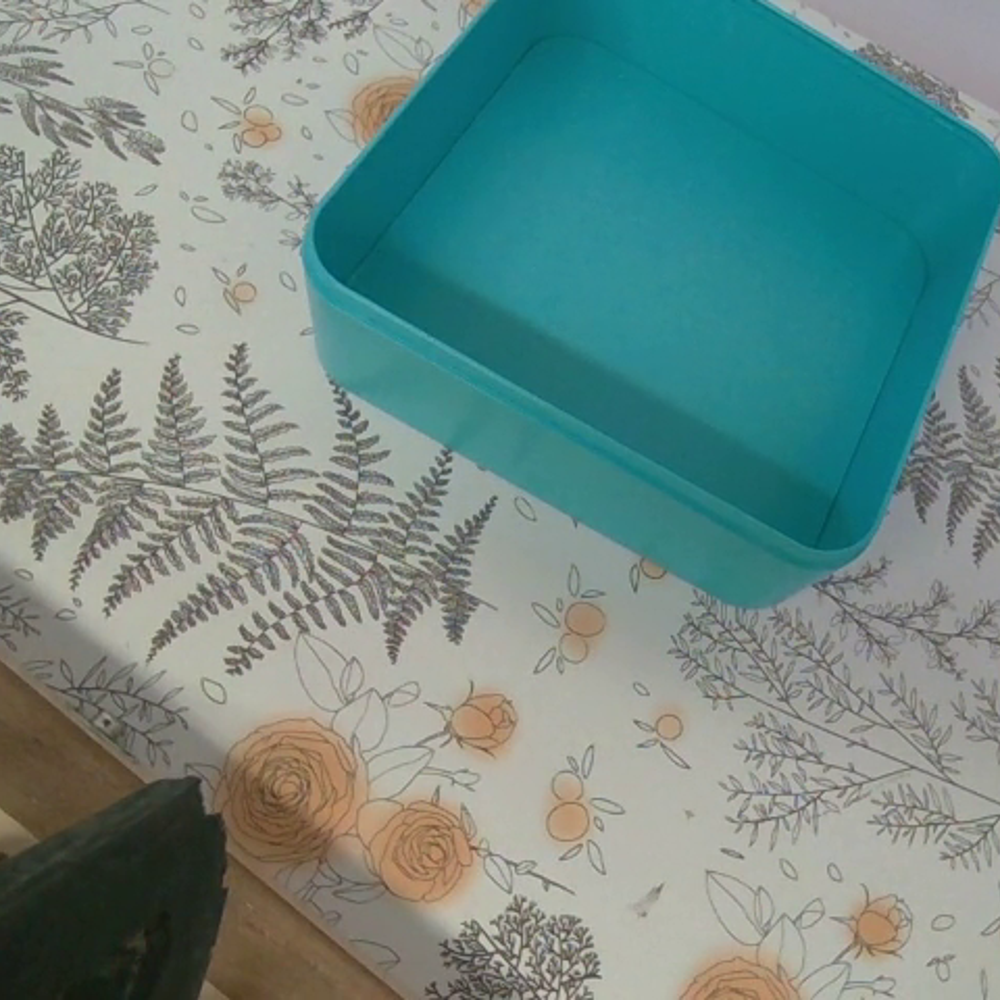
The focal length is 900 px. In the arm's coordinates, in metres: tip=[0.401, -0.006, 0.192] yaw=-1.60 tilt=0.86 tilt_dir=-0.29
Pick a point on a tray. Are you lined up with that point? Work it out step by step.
Tray: at (655, 228)
Going straight down, the gripper lands at: (478, 850)
Error right in the picture ≈ 0.052 m
Error up in the picture ≈ 0.221 m
Picture right, in the arm's axes = (cos(yaw), sin(yaw)) = (cos(-1.60), sin(-1.60)) = (-0.029, -1.000)
Picture up, in the arm's axes = (-sin(yaw), cos(yaw)) = (1.000, -0.029)
Move = error right × picture right + error up × picture up = 0.052 × (-0.029, -1.000) + 0.221 × (1.000, -0.029) = (0.219, -0.058) m
Target = tip + move = (0.401, -0.006) + (0.219, -0.058) = (0.620, -0.064) m
Length of the move = √(0.219² + (-0.058)²) = 0.227 m
Lined up (within 0.02 m)? 0.227 ≥ 0.02, so no
